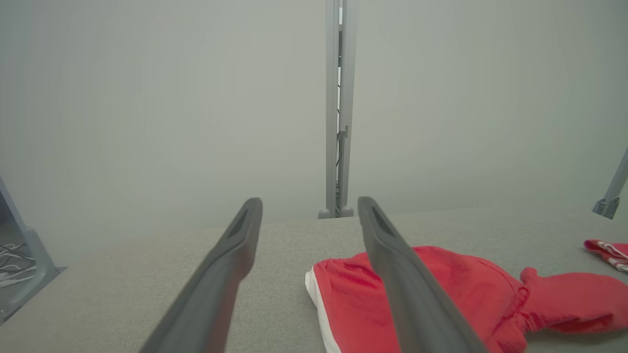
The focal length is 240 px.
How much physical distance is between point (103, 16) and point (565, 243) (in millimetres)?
1055

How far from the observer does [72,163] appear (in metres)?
0.656

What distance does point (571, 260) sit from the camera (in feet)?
1.131

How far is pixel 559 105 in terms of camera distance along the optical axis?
725 mm

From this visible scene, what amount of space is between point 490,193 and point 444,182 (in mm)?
190

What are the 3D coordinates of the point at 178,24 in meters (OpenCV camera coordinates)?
(-0.325, -0.388, 0.565)

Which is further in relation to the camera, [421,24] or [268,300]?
[421,24]

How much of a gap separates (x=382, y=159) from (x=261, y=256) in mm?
512

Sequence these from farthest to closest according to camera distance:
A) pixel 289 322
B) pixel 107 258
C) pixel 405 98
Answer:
pixel 405 98, pixel 107 258, pixel 289 322

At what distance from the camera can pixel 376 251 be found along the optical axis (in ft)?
0.272

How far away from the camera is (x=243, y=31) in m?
0.588

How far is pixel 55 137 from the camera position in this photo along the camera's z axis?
62.4 centimetres

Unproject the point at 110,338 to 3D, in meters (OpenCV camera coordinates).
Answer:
(-0.226, 0.170, 0.255)

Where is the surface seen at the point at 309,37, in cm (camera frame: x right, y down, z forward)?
(-1.2, -37.8, 60.8)

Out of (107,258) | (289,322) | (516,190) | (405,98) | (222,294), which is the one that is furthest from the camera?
(516,190)

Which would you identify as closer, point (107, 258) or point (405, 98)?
point (107, 258)

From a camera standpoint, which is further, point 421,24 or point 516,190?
point 516,190

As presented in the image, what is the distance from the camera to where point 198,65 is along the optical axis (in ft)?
1.978

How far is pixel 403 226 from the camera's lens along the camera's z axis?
0.454 meters

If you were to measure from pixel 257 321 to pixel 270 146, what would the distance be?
1.661 feet

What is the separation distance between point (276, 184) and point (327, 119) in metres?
0.246

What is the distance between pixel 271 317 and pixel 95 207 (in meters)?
0.760

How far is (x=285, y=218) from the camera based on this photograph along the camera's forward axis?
785 millimetres
